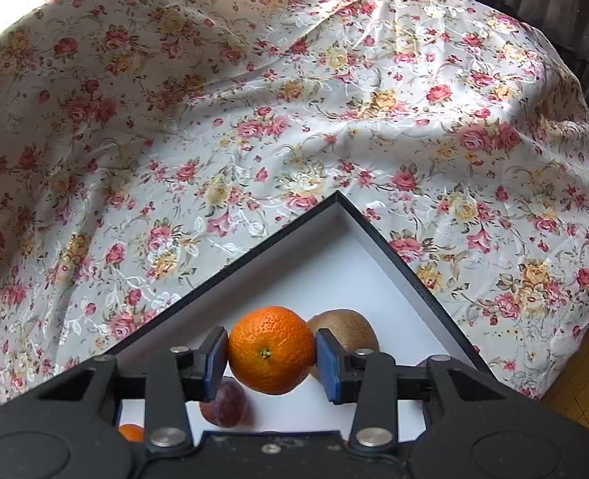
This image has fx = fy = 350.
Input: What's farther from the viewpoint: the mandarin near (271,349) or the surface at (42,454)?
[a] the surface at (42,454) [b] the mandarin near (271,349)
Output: [b] the mandarin near (271,349)
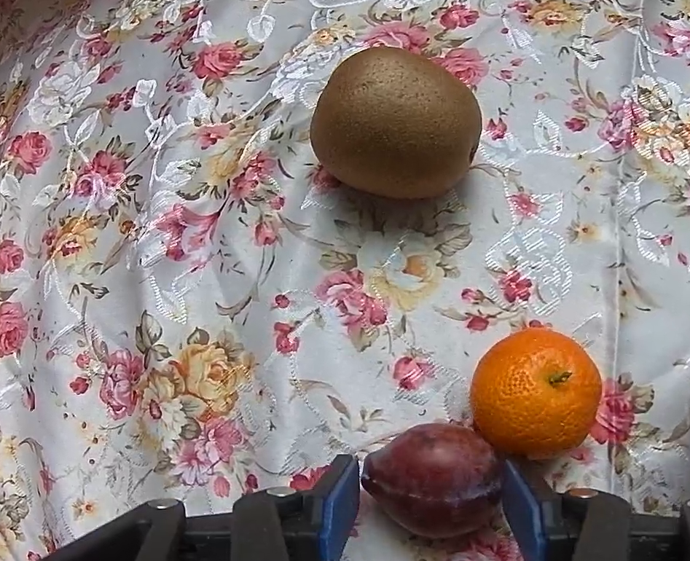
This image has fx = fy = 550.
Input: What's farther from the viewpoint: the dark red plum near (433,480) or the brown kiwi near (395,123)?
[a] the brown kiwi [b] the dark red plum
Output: [a] the brown kiwi
